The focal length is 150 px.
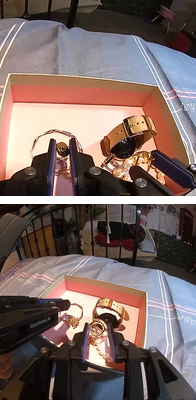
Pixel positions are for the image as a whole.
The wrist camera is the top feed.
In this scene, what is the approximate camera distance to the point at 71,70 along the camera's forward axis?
233mm

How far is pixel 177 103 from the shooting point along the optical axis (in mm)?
273

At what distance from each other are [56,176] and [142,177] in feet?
0.313

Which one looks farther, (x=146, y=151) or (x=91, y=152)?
(x=146, y=151)

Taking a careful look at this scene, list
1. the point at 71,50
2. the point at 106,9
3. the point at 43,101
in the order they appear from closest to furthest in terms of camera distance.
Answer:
the point at 43,101 < the point at 71,50 < the point at 106,9

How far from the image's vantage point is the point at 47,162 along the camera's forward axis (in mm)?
80

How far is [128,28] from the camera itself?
1811 mm

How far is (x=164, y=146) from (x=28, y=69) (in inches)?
8.83

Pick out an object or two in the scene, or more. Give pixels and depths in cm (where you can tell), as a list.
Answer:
- silver bangle (56, 132)
- open box (5, 110)
- pearl bracelet (124, 168)
- beige strap (132, 134): 13.4 cm

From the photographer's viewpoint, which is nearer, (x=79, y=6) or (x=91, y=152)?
(x=91, y=152)

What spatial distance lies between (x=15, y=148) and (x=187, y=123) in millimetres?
281

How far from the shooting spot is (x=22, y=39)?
0.784 feet

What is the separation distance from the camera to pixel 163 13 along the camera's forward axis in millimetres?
2260

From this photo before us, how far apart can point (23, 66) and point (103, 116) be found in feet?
0.466

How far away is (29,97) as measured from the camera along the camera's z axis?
0.546 ft

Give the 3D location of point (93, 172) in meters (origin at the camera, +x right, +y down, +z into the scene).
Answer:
(-0.001, 0.042, 0.077)

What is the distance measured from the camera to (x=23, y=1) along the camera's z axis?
0.819m

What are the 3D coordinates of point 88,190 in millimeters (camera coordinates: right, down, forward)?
(-3, 47, 66)
